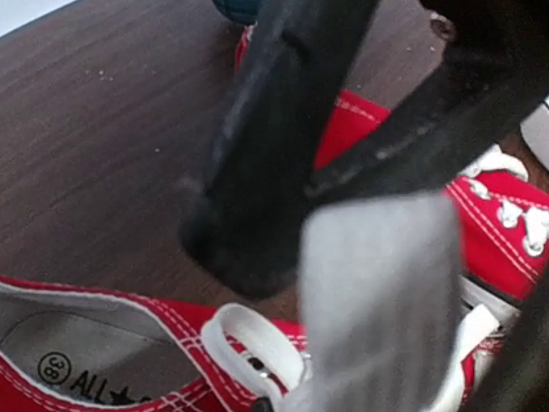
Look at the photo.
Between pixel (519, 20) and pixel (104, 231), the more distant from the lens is pixel (104, 231).
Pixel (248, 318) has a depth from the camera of 10.8 centimetres.
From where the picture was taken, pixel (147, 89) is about 28.7 centimetres away.
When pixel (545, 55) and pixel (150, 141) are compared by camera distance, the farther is pixel (150, 141).
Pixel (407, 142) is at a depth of 6.1 centimetres.
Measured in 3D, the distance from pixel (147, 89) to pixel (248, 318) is 22.3 centimetres.
